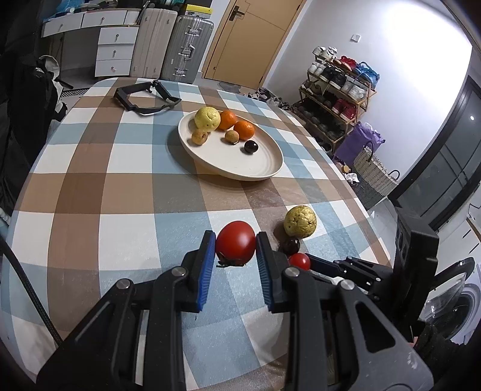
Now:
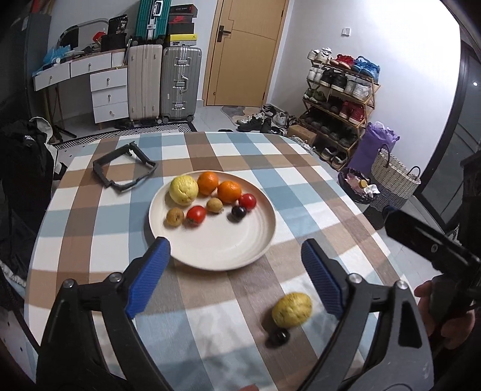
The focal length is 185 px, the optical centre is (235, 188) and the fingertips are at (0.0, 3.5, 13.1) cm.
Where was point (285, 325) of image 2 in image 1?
[296, 232]
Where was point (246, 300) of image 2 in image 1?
[258, 210]
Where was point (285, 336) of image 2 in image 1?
[296, 243]
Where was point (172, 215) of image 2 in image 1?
[198, 133]
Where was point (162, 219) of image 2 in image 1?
[186, 138]
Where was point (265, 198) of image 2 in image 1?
[273, 141]
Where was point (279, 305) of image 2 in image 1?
[291, 211]
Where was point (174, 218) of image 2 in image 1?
[200, 135]
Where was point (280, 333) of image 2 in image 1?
[291, 240]
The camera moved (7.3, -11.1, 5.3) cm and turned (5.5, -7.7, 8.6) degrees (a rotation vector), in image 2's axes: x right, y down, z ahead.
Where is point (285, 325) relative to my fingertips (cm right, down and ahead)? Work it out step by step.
Match in image 1: (296, 232)
Lens distortion: too large to triangulate
Estimated depth ≈ 19.0 cm
Right of the camera ≈ 6.6 cm
Down from the camera ≈ 18.3 cm
Offset = (right, down, depth) − fingertips = (6.6, 18.3, 19.0) − (0.0, 3.5, 13.1) = (6.6, 14.8, 5.9) cm
Between the fingers? no
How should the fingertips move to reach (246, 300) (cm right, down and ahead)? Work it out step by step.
Match in image 1: (258, 210)
Lens distortion: too large to triangulate
Estimated depth ≈ 24.5 cm
Right of the camera ≈ 1.6 cm
Down from the camera ≈ 17.0 cm
Offset = (right, down, depth) − fingertips = (1.6, 17.0, 24.5) − (0.0, 3.5, 13.1) = (1.6, 13.5, 11.4) cm
Between the fingers? no
